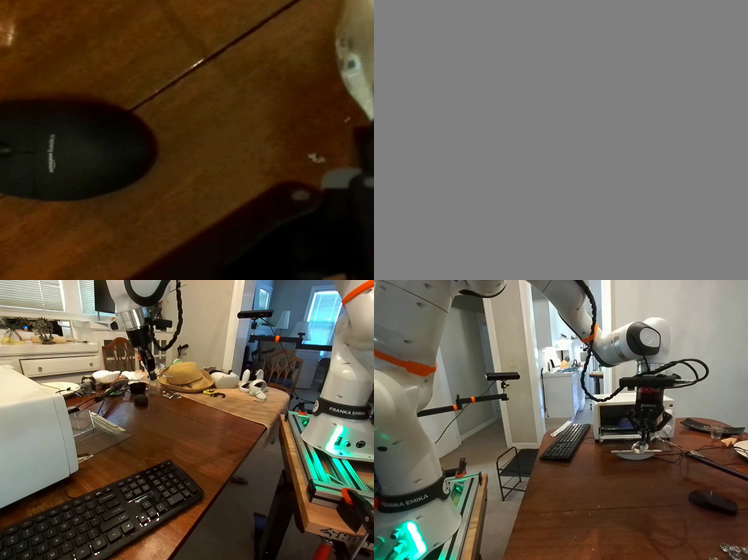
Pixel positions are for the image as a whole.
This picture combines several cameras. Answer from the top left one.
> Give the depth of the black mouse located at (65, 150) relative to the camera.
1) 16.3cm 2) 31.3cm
2) 31.3cm
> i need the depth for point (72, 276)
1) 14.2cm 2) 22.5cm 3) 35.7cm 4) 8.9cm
3) 35.7cm
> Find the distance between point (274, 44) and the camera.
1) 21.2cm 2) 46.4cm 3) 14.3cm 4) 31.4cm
4) 31.4cm
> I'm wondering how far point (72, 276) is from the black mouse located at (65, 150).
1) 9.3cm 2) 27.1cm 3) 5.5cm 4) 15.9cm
1) 9.3cm
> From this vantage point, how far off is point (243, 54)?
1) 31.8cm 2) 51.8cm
1) 31.8cm
